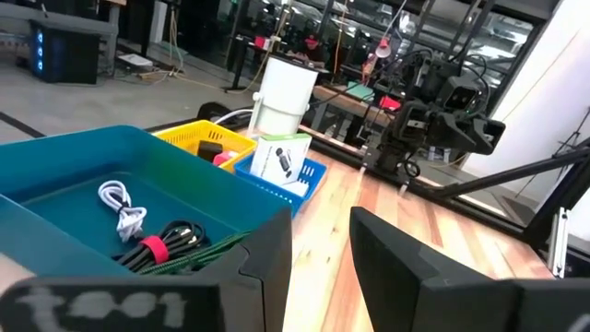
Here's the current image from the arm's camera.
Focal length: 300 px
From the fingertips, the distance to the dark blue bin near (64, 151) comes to fourteen inches.
